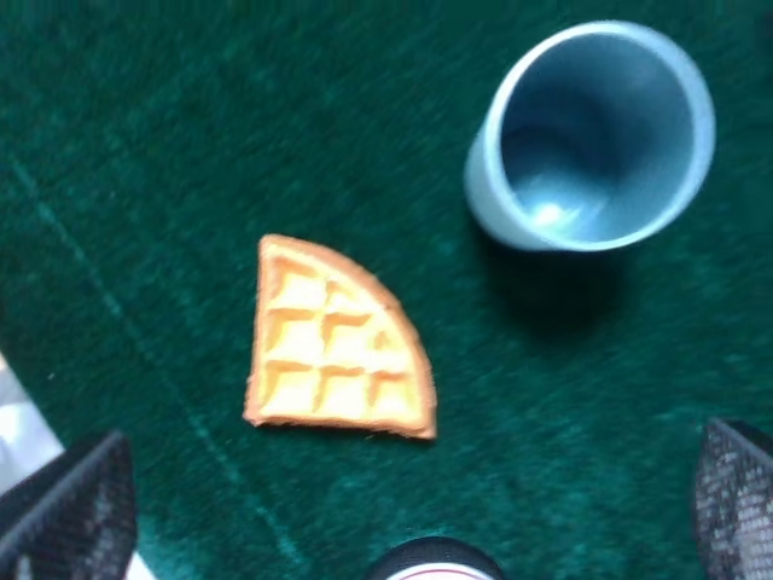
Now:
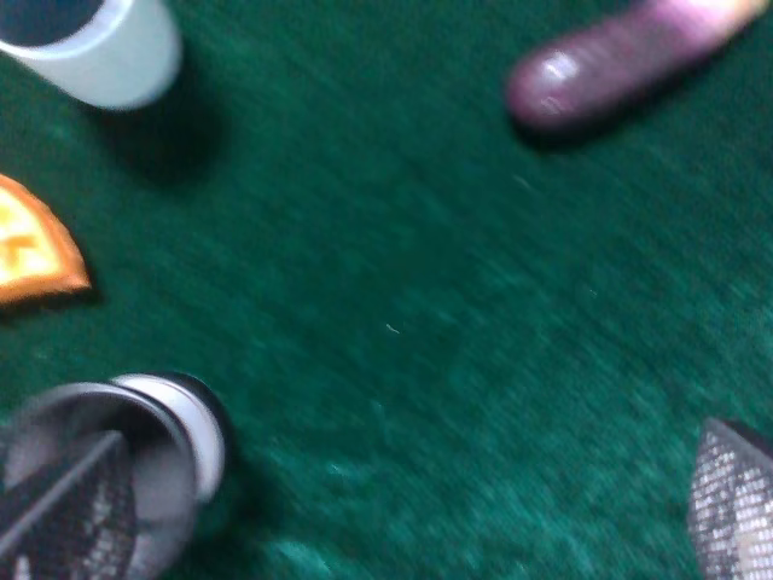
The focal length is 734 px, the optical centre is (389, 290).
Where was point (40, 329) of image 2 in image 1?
[356, 454]
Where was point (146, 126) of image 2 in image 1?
[538, 271]
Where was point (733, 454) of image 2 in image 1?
on the gripper
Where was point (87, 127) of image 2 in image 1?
[476, 253]
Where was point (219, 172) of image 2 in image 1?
[598, 344]
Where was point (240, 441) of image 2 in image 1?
out of view
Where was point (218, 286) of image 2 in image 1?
[556, 468]
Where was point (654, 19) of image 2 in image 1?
out of view
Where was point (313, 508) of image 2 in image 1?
out of view
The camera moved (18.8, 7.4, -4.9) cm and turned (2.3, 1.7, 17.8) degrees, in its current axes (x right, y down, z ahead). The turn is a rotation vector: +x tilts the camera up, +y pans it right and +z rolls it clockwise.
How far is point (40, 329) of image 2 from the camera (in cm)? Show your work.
Match in image 1: (356, 454)
Lens distortion: small
Without the rotation = (356, 454) rotated by (-2.3, -1.7, -17.8) degrees = (391, 491)
Disparity in x = 391 − 40 = 351 px
Pixels from centre = 391 − 389 = 2 px
Depth = (focal length × move right − pixels from centre × move ahead) / disparity = (734 × 18.8 − 2 × (-4.9)) / 351 = (13799.2 − (-9.8)) / 351 = 13809 / 351 = 39.3 cm
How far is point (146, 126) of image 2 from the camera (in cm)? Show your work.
Match in image 1: (538, 271)
Lens distortion: small
Without the rotation = (538, 271) rotated by (-2.3, -1.7, -17.8) degrees = (507, 259)
Disparity in x = 507 − 146 = 361 px
Pixels from centre = 507 − 389 = 118 px
Depth = (focal length × move right − pixels from centre × move ahead) / disparity = (734 × 18.8 − 118 × (-4.9)) / 361 = (13799.2 − (-578.2)) / 361 = 14377.4 / 361 = 39.8 cm
